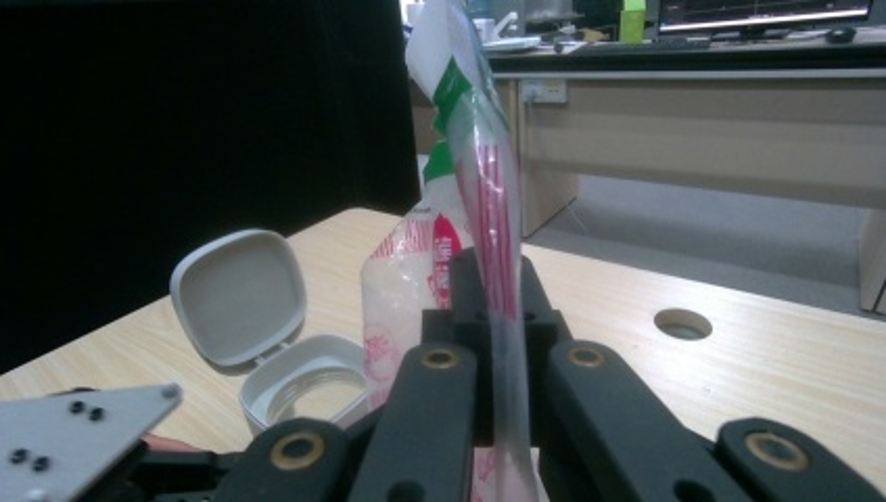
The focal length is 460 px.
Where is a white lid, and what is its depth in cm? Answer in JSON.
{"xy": [239, 283], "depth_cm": 26.9}
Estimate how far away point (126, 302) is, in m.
0.942
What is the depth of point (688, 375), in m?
0.375
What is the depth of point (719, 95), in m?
1.448
